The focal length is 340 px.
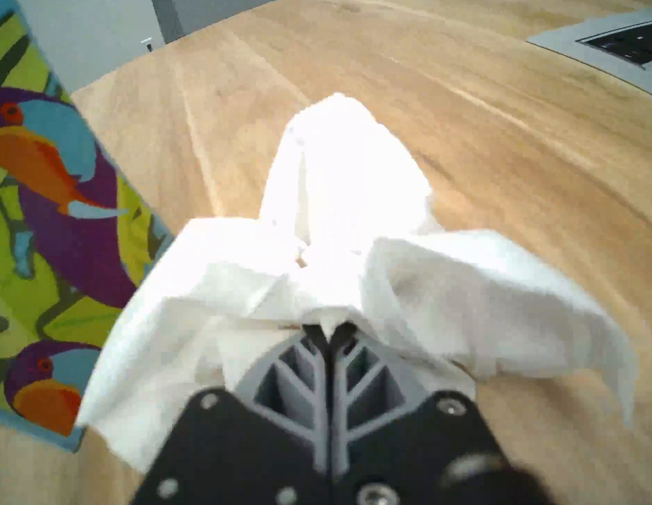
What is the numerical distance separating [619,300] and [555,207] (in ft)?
0.15

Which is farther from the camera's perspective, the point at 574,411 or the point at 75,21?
the point at 75,21

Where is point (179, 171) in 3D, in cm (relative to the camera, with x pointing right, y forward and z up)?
(-9.8, 21.9, 5.3)

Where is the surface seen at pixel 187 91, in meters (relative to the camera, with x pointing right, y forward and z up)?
(-0.140, 0.322, 0.161)

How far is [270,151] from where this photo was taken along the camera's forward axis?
0.21m

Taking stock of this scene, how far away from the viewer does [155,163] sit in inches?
9.30

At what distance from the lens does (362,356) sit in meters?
0.10

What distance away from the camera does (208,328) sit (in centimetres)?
11.3

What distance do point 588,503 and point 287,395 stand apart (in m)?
0.09

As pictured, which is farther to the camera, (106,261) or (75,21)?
(75,21)

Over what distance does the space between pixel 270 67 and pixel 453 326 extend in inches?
11.87

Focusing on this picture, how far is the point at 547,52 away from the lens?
224 mm

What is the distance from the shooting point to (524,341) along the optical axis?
9.7 centimetres

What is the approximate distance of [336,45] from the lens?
311 mm

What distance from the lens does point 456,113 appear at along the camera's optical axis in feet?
0.63

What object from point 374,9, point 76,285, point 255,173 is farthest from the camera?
point 374,9

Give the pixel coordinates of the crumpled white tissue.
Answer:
(351,209)

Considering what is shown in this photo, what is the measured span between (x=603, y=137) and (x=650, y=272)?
0.09m
